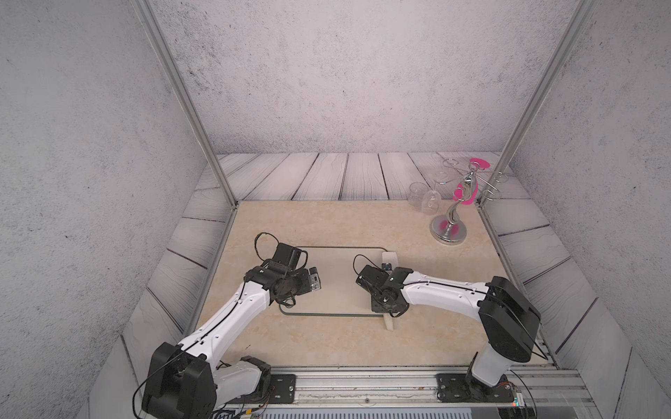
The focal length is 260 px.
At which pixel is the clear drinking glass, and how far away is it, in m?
(416, 189), 1.219 m
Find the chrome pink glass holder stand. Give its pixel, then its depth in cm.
(444, 229), 111.8 cm
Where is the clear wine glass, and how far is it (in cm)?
(431, 200), 103.2 cm
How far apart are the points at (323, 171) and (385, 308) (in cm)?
64.3
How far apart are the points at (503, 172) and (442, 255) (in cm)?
45.2
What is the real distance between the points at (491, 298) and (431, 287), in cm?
11.1
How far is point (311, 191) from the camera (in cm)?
123.3
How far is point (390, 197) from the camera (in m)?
1.267
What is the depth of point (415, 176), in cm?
117.2
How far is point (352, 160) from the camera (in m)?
1.111
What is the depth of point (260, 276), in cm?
59.3
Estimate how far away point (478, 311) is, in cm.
45.9
